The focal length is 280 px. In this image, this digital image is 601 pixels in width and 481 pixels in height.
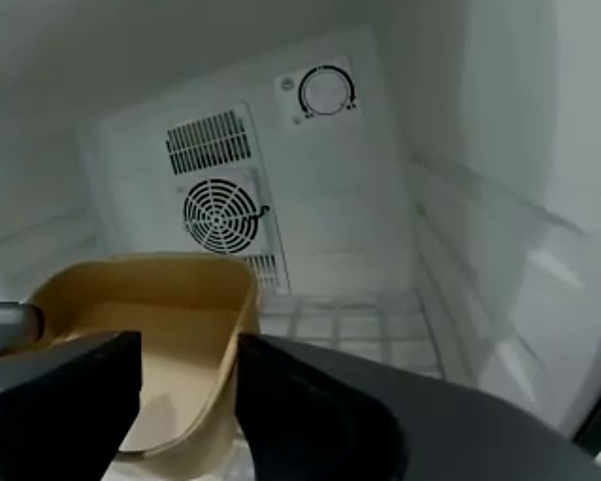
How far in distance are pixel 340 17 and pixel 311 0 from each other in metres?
0.041

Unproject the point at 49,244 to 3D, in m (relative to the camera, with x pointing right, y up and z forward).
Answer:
(-0.263, -0.014, 0.226)

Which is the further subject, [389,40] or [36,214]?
[36,214]

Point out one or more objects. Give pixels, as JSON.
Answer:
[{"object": "tan open-topped container", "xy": [149, 332]}]

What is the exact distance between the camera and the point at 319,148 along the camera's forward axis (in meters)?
0.243

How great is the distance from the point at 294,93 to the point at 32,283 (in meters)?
0.320

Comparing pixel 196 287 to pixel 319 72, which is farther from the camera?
pixel 319 72

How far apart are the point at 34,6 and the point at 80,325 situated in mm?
181

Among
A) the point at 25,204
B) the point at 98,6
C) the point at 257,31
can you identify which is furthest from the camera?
the point at 25,204

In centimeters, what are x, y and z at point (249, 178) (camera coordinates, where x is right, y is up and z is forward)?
(-4.5, 5.7, 25.7)

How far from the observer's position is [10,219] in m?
0.178

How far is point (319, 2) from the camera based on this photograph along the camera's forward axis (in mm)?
149

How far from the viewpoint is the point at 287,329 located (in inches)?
9.76

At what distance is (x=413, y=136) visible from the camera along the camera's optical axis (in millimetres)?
191

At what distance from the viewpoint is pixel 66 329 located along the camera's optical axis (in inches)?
5.51

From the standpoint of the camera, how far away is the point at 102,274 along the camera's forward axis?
0.153 m

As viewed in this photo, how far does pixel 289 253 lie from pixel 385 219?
95 mm

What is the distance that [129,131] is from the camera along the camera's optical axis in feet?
0.826
